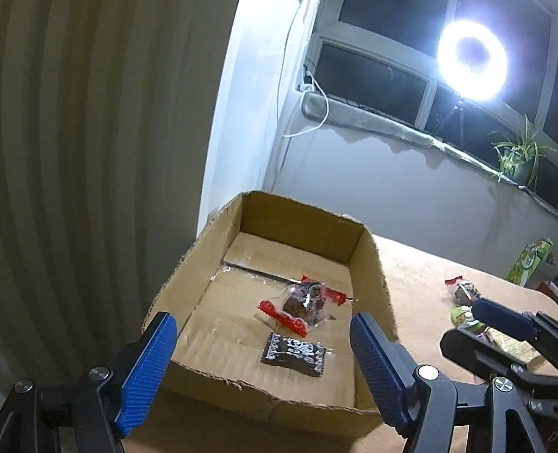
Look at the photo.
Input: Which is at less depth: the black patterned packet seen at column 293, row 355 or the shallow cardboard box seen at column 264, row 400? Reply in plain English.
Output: The shallow cardboard box.
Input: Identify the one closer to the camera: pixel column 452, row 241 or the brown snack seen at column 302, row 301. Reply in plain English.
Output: Closer: the brown snack seen at column 302, row 301
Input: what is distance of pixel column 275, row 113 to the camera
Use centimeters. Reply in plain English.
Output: Roughly 62.1 centimeters from the viewpoint.
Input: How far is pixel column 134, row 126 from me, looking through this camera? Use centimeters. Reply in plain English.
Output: It's roughly 19.6 centimeters from the lens.
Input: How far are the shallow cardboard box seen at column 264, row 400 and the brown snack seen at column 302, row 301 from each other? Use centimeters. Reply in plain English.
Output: That's roughly 12.5 centimeters.
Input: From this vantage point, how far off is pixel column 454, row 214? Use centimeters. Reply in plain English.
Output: 86.2 centimeters from the camera.
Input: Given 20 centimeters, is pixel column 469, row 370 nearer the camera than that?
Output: yes
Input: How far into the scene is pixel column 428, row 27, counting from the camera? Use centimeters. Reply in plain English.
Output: Depth: 115.8 centimeters.
